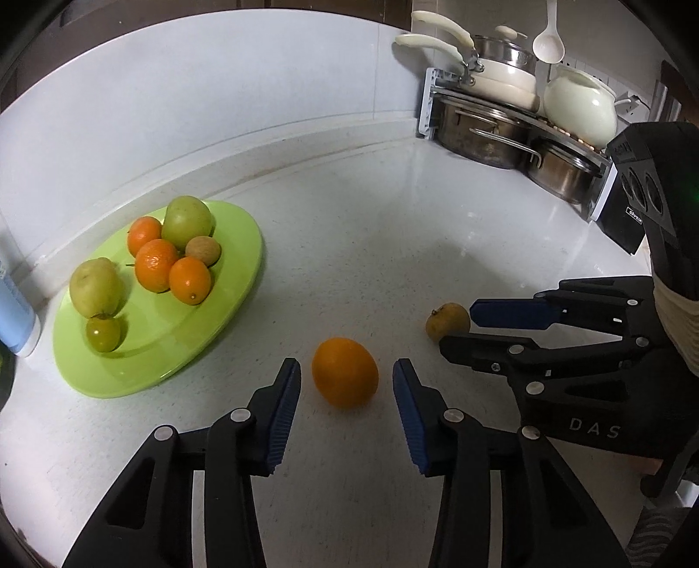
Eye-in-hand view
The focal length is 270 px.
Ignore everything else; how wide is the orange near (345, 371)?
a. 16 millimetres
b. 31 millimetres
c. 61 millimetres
b
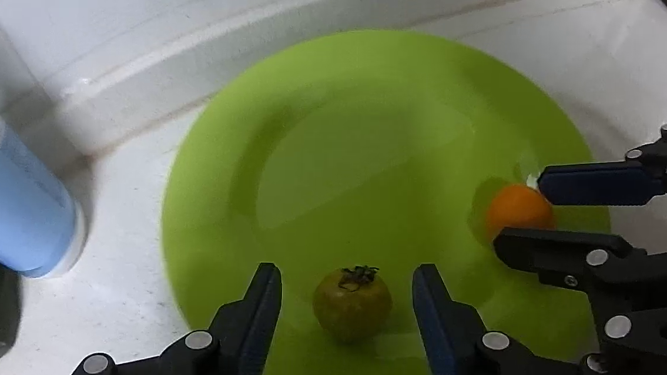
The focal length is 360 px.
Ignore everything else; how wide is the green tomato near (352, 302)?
28 millimetres
